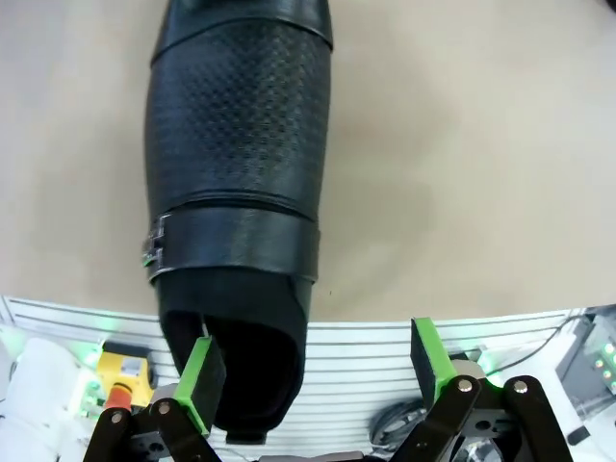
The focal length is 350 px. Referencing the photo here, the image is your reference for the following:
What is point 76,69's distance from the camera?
15.3 cm

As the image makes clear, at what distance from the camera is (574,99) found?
18.1 centimetres

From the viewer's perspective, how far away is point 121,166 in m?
0.19

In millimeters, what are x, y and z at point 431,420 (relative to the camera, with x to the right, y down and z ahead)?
(33, 49, 82)

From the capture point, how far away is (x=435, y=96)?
181 millimetres

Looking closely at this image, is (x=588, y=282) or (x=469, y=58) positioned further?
(x=588, y=282)

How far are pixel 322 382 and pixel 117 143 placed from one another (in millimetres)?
460

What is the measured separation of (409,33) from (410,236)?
12.8cm

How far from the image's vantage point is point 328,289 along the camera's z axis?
0.24 m

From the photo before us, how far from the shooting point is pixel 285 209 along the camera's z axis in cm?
13.0

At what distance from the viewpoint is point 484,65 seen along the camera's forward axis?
17.1 cm

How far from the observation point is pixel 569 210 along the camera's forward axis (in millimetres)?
227

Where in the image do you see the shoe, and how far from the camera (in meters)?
(236,192), 0.124 meters

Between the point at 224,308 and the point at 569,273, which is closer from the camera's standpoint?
the point at 224,308

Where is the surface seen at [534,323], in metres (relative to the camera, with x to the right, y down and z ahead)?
(0.382, 0.147, 0.498)

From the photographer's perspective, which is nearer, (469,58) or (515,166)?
(469,58)

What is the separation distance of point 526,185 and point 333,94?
15.1 cm

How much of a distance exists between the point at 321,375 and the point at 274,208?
442mm
